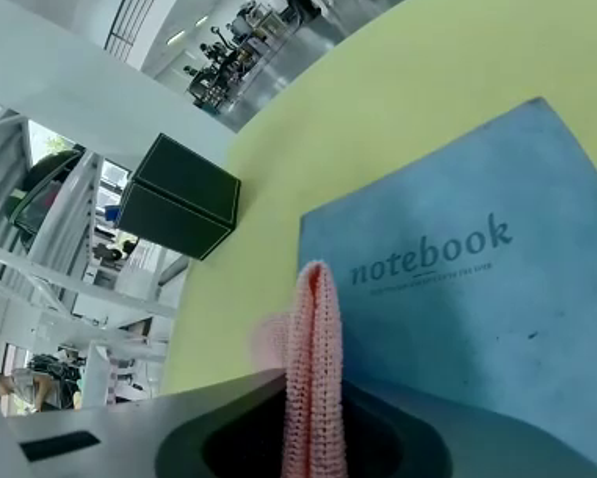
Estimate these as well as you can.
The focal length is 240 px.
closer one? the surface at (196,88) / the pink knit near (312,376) The pink knit near (312,376)
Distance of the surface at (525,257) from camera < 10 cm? Yes
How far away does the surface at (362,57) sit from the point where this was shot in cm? 20.7 cm
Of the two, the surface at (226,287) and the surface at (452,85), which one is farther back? The surface at (226,287)
